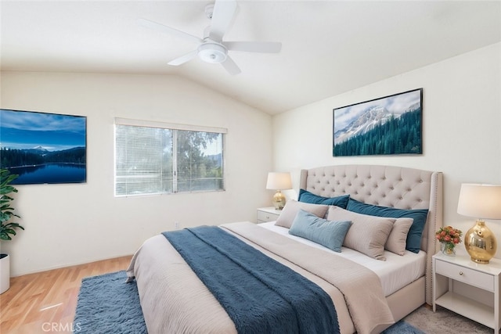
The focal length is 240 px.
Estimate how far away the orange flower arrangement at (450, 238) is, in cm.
210.2
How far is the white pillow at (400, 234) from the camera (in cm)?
222.3
